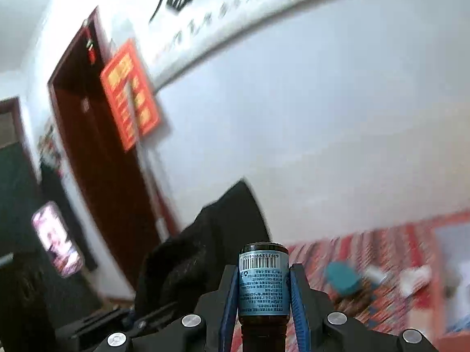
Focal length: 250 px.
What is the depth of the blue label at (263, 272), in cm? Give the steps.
True span ≈ 2.9 cm
Opposite edges: (263, 250), (264, 314)
Span in the image = √((264 − 263)² + (314 − 250)²) = 64 px
Distance from the camera = focal length × true span ÷ span in the image = 250 × 2.9 ÷ 64 = 11.3 cm
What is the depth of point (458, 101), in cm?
59.0
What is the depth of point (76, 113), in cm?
146.2
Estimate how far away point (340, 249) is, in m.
0.820
